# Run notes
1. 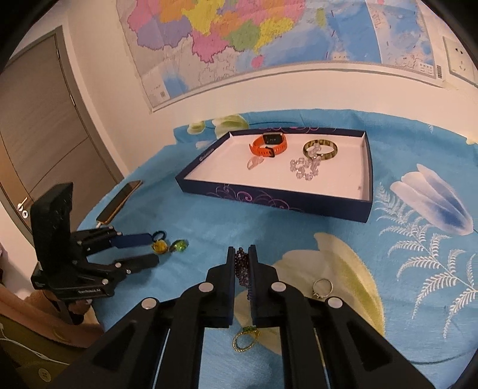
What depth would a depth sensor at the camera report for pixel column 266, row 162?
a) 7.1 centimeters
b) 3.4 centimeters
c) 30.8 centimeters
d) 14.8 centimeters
c) 30.8 centimeters
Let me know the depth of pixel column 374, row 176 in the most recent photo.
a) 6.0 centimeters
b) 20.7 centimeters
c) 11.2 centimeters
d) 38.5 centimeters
b) 20.7 centimeters
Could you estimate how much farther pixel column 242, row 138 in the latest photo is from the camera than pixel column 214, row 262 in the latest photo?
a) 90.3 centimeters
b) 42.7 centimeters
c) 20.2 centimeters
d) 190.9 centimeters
c) 20.2 centimeters
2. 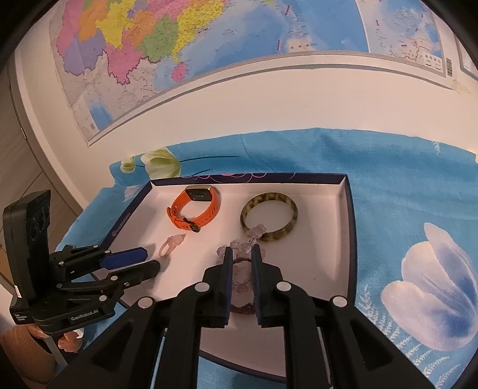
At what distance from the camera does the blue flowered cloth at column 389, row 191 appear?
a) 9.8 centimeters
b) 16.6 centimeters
b) 16.6 centimeters
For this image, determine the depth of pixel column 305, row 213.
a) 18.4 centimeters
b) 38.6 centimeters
a) 18.4 centimeters
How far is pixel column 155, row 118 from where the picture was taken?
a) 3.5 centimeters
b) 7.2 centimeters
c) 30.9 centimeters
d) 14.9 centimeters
c) 30.9 centimeters
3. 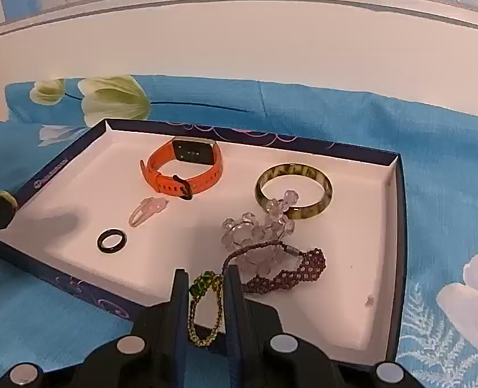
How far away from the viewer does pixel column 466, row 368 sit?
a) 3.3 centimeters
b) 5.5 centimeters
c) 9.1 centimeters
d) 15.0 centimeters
d) 15.0 centimeters
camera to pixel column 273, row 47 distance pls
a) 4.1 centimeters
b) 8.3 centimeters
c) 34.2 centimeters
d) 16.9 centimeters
c) 34.2 centimeters
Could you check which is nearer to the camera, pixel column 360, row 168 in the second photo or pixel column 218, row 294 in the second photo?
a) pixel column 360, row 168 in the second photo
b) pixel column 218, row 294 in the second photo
b) pixel column 218, row 294 in the second photo
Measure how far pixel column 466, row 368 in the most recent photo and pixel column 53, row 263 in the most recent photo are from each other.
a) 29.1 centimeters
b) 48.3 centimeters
a) 29.1 centimeters
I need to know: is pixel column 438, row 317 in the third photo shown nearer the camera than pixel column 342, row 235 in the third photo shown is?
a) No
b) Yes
b) Yes
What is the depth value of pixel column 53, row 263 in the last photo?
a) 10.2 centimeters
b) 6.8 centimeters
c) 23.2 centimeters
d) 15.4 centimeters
c) 23.2 centimeters
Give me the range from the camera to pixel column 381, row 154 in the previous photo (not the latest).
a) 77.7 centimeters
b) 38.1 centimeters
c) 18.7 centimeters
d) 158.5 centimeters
c) 18.7 centimeters
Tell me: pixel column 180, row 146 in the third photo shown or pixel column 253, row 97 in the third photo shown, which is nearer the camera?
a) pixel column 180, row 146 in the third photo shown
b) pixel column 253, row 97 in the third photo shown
a) pixel column 180, row 146 in the third photo shown
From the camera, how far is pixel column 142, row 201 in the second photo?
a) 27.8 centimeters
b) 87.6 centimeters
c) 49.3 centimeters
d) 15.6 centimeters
a) 27.8 centimeters
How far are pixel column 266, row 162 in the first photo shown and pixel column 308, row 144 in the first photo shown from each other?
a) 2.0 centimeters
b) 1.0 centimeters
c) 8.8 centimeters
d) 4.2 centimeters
c) 8.8 centimeters
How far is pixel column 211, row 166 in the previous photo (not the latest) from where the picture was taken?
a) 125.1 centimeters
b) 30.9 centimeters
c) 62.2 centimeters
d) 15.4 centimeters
b) 30.9 centimeters
